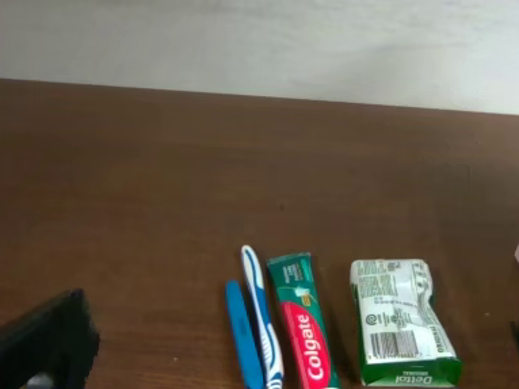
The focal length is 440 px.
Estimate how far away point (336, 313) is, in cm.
30.7
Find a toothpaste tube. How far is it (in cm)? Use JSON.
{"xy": [289, 267], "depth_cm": 32.8}
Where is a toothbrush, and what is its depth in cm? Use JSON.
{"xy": [271, 351], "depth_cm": 26.3}
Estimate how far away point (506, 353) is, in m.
0.28
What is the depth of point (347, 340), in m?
0.29
